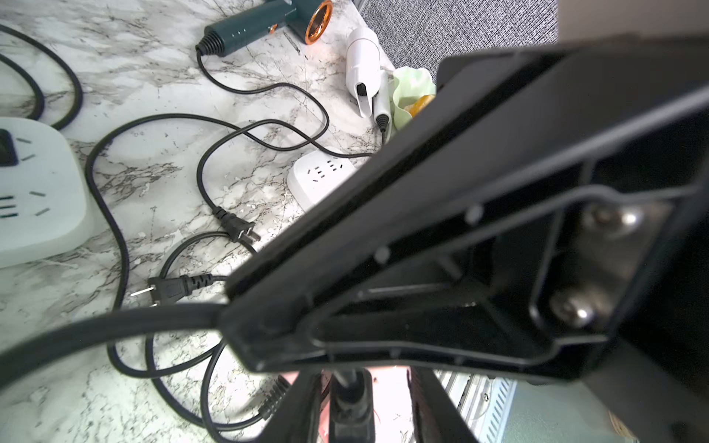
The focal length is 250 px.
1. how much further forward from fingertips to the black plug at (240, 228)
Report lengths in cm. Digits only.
16.2
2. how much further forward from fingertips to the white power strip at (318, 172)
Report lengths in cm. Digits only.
25.3
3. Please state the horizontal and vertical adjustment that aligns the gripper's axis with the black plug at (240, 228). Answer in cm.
left 12.4, then down 2.8
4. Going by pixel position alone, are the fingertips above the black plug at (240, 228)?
no
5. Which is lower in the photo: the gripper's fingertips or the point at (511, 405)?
the point at (511, 405)
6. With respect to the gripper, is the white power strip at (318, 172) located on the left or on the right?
left
